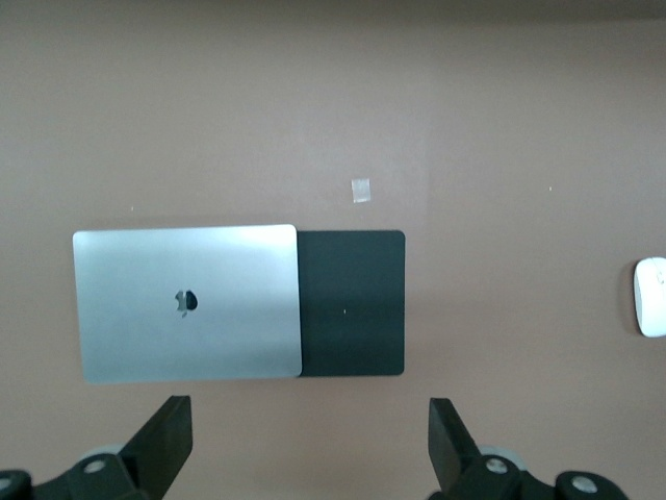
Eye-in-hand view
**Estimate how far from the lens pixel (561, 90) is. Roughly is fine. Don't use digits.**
Fifty-five centimetres

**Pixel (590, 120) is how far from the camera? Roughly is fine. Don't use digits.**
Fifty-five centimetres

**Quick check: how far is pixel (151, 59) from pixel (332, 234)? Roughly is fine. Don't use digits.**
Thirty-four centimetres

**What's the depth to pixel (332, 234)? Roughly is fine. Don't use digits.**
Fifty-six centimetres

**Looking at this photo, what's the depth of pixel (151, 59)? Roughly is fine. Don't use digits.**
Fifty-three centimetres

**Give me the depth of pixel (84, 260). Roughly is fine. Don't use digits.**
Fifty-four centimetres

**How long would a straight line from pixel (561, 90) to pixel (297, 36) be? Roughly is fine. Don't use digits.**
Thirty-seven centimetres

